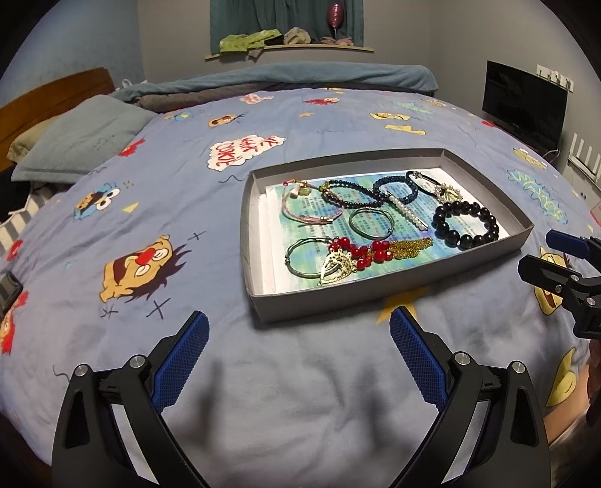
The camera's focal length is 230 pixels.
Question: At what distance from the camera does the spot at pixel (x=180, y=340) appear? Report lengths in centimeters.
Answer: 8.2 cm.

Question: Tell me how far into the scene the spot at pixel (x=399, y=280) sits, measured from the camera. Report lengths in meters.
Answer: 0.150 m.

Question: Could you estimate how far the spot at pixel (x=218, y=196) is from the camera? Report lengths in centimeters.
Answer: 28.7 cm.

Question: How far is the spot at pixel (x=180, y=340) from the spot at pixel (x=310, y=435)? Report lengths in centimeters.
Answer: 10.8 cm.

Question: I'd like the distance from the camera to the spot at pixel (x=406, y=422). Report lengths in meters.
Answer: 0.116 m.

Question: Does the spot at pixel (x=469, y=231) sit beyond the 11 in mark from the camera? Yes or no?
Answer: No.

